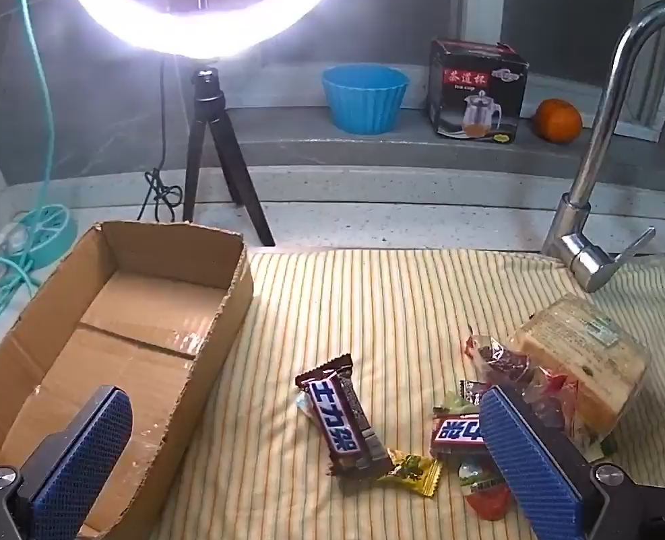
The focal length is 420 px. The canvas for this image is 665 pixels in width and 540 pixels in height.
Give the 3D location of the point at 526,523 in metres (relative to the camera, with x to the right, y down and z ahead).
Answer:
(0.137, 0.174, 0.224)

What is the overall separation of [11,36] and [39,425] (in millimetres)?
492

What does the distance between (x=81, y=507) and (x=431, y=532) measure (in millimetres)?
231

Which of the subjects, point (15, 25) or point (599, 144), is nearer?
point (599, 144)

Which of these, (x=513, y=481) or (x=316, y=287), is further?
(x=316, y=287)

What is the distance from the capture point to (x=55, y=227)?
46.5 centimetres

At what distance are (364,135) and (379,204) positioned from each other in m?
0.094

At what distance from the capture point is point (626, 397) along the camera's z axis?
0.247 metres

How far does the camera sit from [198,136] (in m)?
0.401

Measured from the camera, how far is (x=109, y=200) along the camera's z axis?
0.539 metres

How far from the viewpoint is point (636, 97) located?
1.875 feet

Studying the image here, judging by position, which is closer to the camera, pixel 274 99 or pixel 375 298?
pixel 375 298

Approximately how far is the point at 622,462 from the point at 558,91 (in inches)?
23.00

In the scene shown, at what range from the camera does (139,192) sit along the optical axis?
0.534 m

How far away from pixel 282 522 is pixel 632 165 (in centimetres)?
65.1

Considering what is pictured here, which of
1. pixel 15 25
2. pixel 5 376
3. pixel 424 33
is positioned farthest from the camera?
pixel 424 33

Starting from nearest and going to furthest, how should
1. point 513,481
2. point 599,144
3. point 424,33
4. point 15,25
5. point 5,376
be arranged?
point 513,481
point 5,376
point 599,144
point 15,25
point 424,33

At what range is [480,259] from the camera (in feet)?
1.357

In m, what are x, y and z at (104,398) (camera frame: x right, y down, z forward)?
(-0.059, 0.034, 0.092)

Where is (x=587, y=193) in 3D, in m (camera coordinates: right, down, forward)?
(0.262, -0.077, 0.361)

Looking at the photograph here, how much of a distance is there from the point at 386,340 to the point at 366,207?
0.795 feet

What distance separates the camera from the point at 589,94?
58.0cm

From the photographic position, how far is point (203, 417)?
0.284 m
